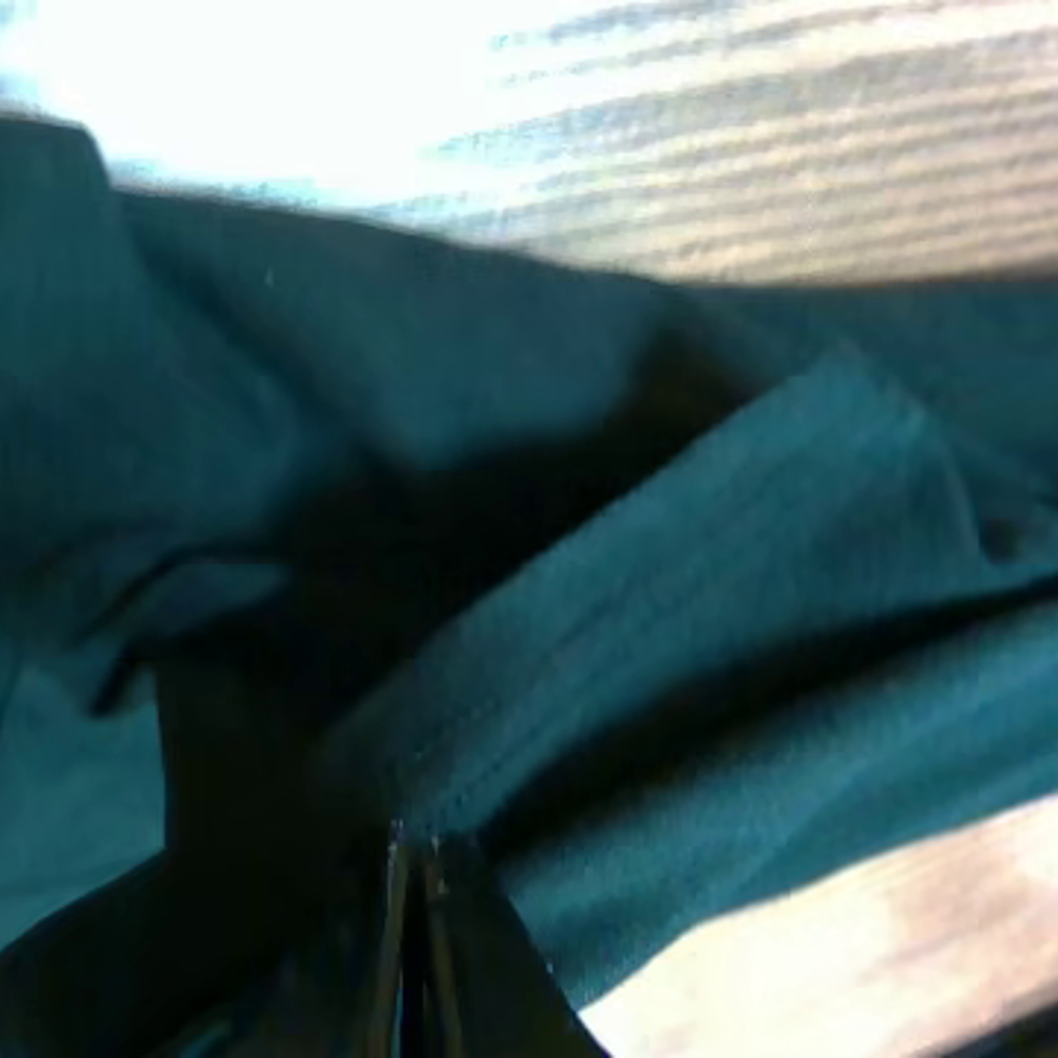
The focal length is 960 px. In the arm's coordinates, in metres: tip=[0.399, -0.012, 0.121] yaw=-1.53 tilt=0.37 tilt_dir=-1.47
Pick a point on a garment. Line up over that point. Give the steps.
Garment: pixel (286, 527)
Going straight down, the gripper lands at: (201, 465)
Error right in the image ≈ 0.017 m
Error up in the image ≈ -0.018 m
Image right, in the arm's axes = (cos(yaw), sin(yaw)) = (cos(-1.53), sin(-1.53)) = (0.041, -0.999)
Image up, in the arm's axes = (-sin(yaw), cos(yaw)) = (0.999, 0.041)
Move = error right * image right + error up * image up = 0.017 * (0.041, -0.999) + (-0.018) * (0.999, 0.041) = (-0.017, -0.018) m
Goal = tip + move = (0.399, -0.012) + (-0.017, -0.018) = (0.382, -0.030) m
Distance to move = sqrt((-0.017)^2 + (-0.018)^2) = 0.025 m
Lined up before the move (within 0.02 m)? 0.025 >= 0.02, so no
